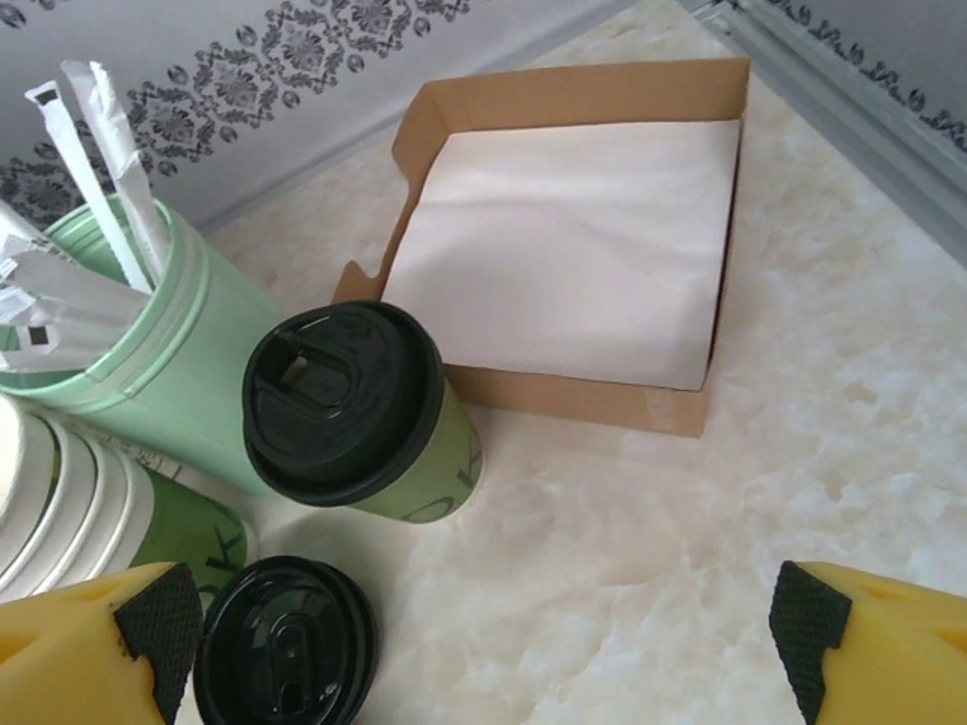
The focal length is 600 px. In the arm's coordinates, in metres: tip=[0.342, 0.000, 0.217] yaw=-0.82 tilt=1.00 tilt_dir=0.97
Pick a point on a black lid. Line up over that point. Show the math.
Black lid: pixel (287, 653)
Spot straight below the gripper: (634, 662)
Error right in the image ≈ -0.166 m
Error up in the image ≈ 0.007 m
Image right, in the arm's axes = (cos(yaw), sin(yaw)) = (cos(-0.82), sin(-0.82)) = (0.682, -0.731)
Image up, in the arm's axes = (-sin(yaw), cos(yaw)) = (0.731, 0.682)
Move = error right × image right + error up × image up = -0.166 × (0.682, -0.731) + 0.007 × (0.731, 0.682) = (-0.108, 0.126) m
New position = tip + move = (0.342, 0.000) + (-0.108, 0.126) = (0.234, 0.126) m
Length of the move = √((-0.108)² + 0.126²) = 0.166 m
Lined up already (within 0.02 m)? 0.166 ≥ 0.02, so no
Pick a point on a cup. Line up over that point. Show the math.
Cup: pixel (357, 423)
Spot straight below the gripper: (634, 662)
Error right in the image ≈ -0.078 m
Error up in the image ≈ 0.076 m
Image right, in the arm's axes = (cos(yaw), sin(yaw)) = (cos(-0.82), sin(-0.82)) = (0.682, -0.731)
Image up, in the arm's axes = (-sin(yaw), cos(yaw)) = (0.731, 0.682)
Move = error right × image right + error up × image up = -0.078 × (0.682, -0.731) + 0.076 × (0.731, 0.682) = (0.002, 0.109) m
New position = tip + move = (0.342, 0.000) + (0.002, 0.109) = (0.344, 0.109) m
Length of the move = √(0.002² + 0.109²) = 0.109 m
Lined up already (within 0.02 m)? 0.109 ≥ 0.02, so no
